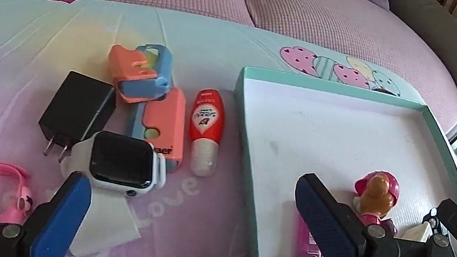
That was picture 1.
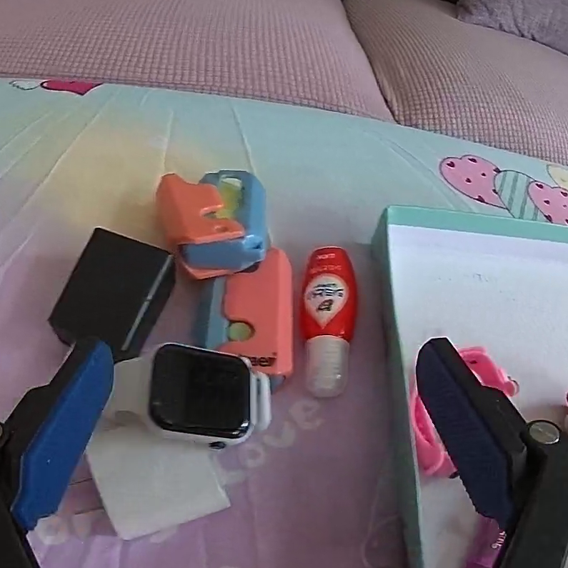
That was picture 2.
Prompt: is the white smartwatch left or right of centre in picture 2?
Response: Left

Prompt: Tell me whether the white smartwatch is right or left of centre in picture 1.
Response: Left

